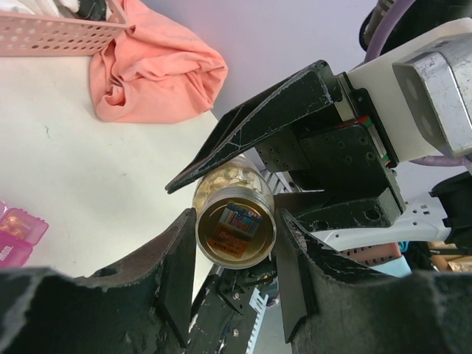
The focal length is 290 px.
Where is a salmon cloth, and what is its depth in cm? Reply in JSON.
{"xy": [159, 69], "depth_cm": 53.2}
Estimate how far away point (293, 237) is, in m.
0.10
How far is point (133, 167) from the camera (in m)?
0.45
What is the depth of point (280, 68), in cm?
64.6
